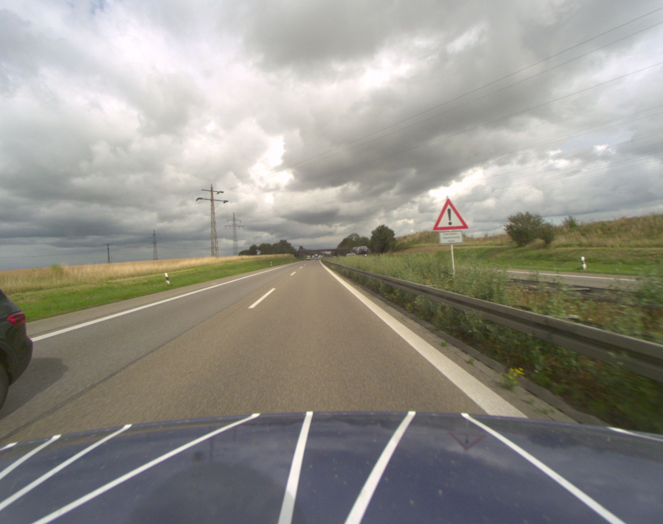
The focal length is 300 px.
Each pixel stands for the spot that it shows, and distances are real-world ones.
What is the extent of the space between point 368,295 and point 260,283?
8895 mm

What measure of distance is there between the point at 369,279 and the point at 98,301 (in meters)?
11.6

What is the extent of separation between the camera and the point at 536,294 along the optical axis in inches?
261

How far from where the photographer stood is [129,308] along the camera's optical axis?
35.1 ft

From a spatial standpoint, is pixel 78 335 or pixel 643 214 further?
pixel 643 214

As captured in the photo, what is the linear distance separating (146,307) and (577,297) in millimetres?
12433

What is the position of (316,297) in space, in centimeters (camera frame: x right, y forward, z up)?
(-67, 1208, -144)

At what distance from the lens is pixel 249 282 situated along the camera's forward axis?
2061cm

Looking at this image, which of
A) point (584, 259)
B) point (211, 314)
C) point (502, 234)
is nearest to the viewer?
point (211, 314)

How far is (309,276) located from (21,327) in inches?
843

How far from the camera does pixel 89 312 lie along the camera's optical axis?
33.0 feet

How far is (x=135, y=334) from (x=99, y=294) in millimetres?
10846

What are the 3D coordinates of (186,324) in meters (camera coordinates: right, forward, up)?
(-3.88, 7.76, -1.65)

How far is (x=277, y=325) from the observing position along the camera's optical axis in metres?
7.49

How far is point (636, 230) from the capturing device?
26549 millimetres

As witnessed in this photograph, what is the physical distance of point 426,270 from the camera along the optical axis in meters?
12.5

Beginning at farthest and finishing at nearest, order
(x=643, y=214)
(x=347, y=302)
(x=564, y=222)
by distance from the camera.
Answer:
(x=564, y=222) > (x=643, y=214) > (x=347, y=302)

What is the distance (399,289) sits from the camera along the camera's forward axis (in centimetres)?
954

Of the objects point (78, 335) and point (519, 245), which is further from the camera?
point (519, 245)

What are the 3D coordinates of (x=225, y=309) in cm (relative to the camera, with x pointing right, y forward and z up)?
(-360, 987, -159)

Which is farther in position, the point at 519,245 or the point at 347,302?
the point at 519,245

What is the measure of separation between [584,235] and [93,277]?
4206 centimetres

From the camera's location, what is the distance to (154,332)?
22.7 feet
